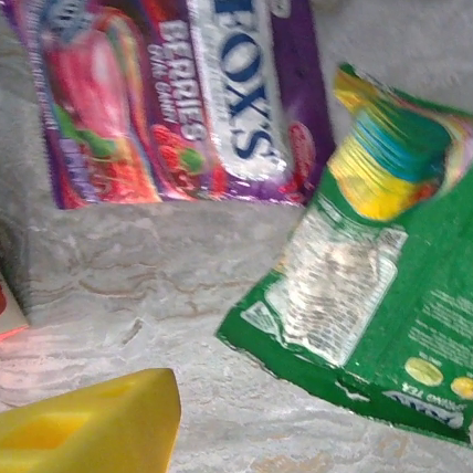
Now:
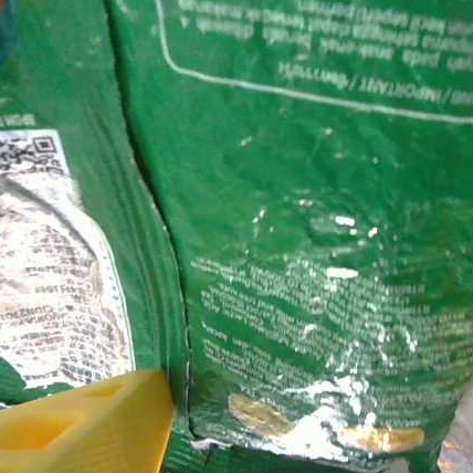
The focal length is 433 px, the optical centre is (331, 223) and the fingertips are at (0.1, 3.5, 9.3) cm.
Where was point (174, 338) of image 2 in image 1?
[393, 326]
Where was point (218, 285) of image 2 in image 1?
[435, 303]
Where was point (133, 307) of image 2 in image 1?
[381, 309]
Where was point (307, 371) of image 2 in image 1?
[462, 344]
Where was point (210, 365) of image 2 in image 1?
[407, 341]
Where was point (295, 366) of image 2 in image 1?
[457, 341]
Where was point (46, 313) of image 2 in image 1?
[330, 302]
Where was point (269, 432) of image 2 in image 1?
[422, 378]
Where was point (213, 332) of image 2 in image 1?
[421, 324]
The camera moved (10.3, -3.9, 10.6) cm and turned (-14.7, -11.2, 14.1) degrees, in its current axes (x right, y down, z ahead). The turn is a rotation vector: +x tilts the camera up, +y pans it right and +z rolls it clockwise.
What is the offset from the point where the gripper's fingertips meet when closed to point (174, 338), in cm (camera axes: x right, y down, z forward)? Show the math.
In image 1: (393, 326)
Lens distortion: small
Corrected for the turn = (393, 326) rotated by (14.7, 11.2, -14.1) degrees = (491, 187)
Shift in x = 491 - 174 = 317 px
Pixels from centre = 491 - 331 = 160 px
Depth = (focal length · move right - pixels from centre · move ahead) / shift = (433 · 10.3 - 160 · 10.6) / 317 = (4459.9 - 1696) / 317 = 2763.9 / 317 = 8.7 cm
Right of the camera = (x - centre x) · depth / focal length = (174 - 331) · 8.7 / 433 = -3.2 cm
Down from the camera = (y - centre y) · depth / focal length = (338 - 223) · 8.7 / 433 = 2.3 cm
From the fingertips = (right, down, depth) - fingertips = (-3.2, 2.3, 8.7) - (0.1, 3.5, 9.3) = (-3.3, -1.2, -0.6) cm
Between the fingers? maybe
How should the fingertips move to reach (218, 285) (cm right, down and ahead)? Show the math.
In image 1: (435, 303)
Lens distortion: small
Corrected for the turn = (435, 303) rotated by (14.7, 11.2, -14.1) degrees = (533, 153)
Shift in x = 533 - 218 = 315 px
Pixels from centre = 533 - 331 = 202 px
Depth = (focal length · move right - pixels from centre · move ahead) / shift = (433 · 10.3 - 202 · 10.6) / 315 = (4459.9 - 2141.2) / 315 = 2318.7 / 315 = 7.4 cm
Right of the camera = (x - centre x) · depth / focal length = (218 - 331) · 7.4 / 433 = -1.9 cm
Down from the camera = (y - centre y) · depth / focal length = (285 - 223) · 7.4 / 433 = 1.1 cm
From the fingertips = (right, down, depth) - fingertips = (-1.9, 1.1, 7.4) - (0.1, 3.5, 9.3) = (-2.0, -2.4, -1.9) cm
Between the fingers? no
